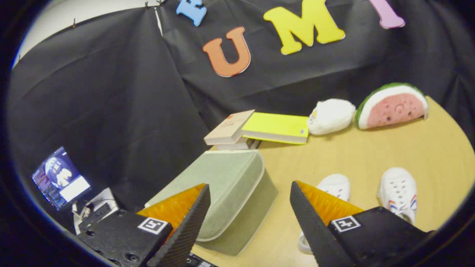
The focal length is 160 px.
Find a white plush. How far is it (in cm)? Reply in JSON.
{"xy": [331, 116], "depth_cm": 53.3}
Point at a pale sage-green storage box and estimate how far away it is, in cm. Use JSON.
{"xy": [232, 170], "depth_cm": 31.6}
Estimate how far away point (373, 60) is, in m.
0.590
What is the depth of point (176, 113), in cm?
104.4
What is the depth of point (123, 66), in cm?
80.1
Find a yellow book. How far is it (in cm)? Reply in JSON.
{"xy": [268, 126], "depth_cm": 62.8}
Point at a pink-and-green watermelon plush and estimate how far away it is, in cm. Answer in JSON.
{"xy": [390, 111], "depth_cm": 39.8}
